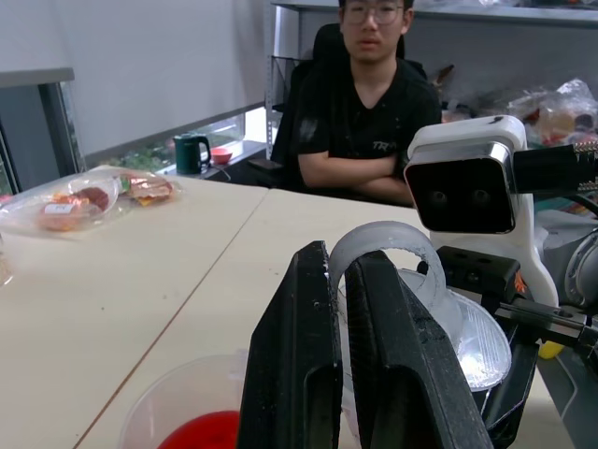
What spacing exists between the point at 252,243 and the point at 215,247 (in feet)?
0.180

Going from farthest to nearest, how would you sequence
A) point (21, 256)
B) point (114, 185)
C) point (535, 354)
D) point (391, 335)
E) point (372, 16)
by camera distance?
1. point (372, 16)
2. point (114, 185)
3. point (21, 256)
4. point (535, 354)
5. point (391, 335)

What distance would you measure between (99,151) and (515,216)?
1.086 meters

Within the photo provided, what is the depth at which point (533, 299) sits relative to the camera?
0.170 metres

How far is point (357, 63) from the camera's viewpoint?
3.151ft

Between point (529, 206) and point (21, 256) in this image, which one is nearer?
point (529, 206)

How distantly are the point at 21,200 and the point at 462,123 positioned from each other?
610 mm

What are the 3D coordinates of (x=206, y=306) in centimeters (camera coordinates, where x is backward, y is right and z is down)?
(-42.1, -10.4, 9.0)

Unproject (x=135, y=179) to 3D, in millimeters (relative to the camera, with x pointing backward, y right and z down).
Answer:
(-655, -290, -85)

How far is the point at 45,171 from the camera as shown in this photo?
3.027 ft

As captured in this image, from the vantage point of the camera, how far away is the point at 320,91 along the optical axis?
1030 mm

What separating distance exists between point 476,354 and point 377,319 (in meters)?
0.061

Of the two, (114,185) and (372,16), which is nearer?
(114,185)

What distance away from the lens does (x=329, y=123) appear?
1041 mm

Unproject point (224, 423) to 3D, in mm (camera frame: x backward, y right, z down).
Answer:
(-237, -47, 126)

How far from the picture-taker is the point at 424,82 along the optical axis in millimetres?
998

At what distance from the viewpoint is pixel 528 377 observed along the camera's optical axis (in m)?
0.138

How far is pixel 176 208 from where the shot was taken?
2.085 feet

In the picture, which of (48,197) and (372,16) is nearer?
(48,197)

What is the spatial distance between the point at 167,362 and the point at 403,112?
0.874m

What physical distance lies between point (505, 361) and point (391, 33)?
953 mm

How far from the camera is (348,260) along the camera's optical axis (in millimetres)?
88

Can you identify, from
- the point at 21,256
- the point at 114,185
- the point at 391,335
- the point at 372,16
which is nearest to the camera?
the point at 391,335
